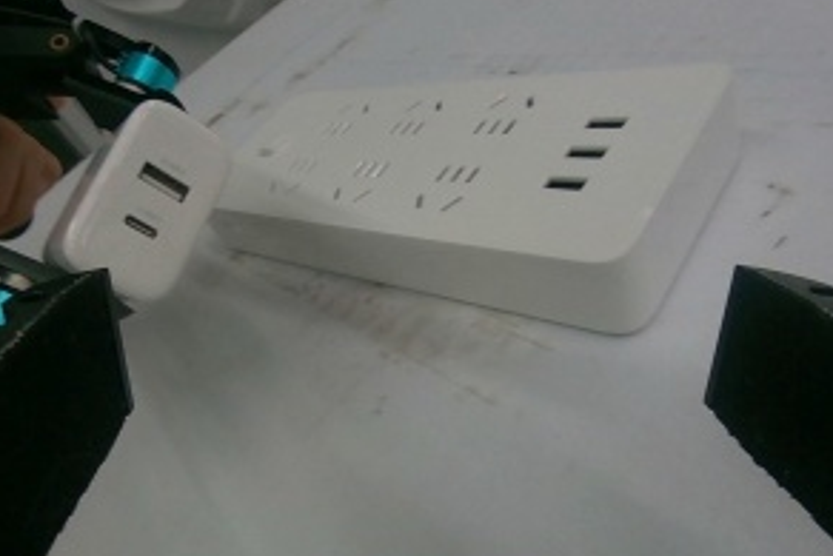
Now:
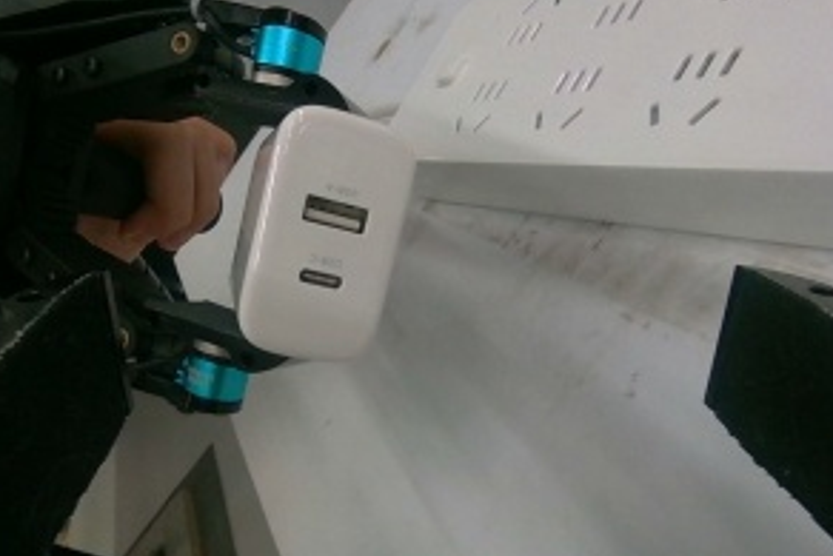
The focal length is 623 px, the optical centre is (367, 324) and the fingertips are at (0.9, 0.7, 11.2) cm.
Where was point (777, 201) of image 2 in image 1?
[490, 272]
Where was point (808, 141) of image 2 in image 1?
[510, 232]
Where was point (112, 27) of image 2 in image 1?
out of view
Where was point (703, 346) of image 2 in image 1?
[436, 378]
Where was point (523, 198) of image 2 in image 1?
[317, 255]
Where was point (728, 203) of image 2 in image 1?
[461, 273]
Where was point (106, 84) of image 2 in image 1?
out of view
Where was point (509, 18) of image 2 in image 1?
[325, 115]
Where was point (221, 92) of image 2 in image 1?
[84, 86]
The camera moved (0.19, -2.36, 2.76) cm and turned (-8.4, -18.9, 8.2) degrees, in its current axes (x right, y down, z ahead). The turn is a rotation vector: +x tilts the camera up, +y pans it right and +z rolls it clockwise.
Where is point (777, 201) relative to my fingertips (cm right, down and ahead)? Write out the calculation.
In image 1: (490, 272)
Lens distortion: small
Without the rotation = (490, 272) rotated by (8.4, 18.9, -8.2) degrees = (716, 128)
Parallax in y = 128 − 201 = -73 px
Pixels from centre = 128 − 324 = -196 px
Depth = (focal length × move down − pixels from centre × move ahead) ÷ parallax = (623 × (-2.36) − (-196) × 2.76) ÷ (-73) = (-1470.28 − (-540.96)) ÷ (-73) = -929.32 ÷ (-73) = 12.7 cm
Right of the camera = (x − centre x) × depth ÷ focal length = (777 − 367) × 12.7 ÷ 623 = 8.4 cm
Down from the camera = (y − centre y) × depth ÷ focal length = (201 − 324) × 12.7 ÷ 623 = -2.5 cm
Offset = (right, down, depth) − fingertips = (8.4, -2.5, 12.7) − (0.9, 0.7, 11.2) = (7.5, -3.2, 1.5) cm
If I closed now, would that point be between the fingertips? no
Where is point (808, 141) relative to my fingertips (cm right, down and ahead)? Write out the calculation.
In image 1: (510, 232)
Lens distortion: too large to triangulate
Estimated depth ≈ 12.1 cm
Right of the camera = (x − centre x) × depth ÷ focal length = (808 − 367) × 12.1 ÷ 623 = 8.6 cm
Down from the camera = (y − centre y) × depth ÷ focal length = (141 − 324) × 12.1 ÷ 623 = -3.6 cm
Offset = (right, down, depth) − fingertips = (8.6, -3.6, 12.1) − (0.9, 0.7, 11.2) = (7.7, -4.3, 0.9) cm
If I closed now, would that point be between the fingertips? no
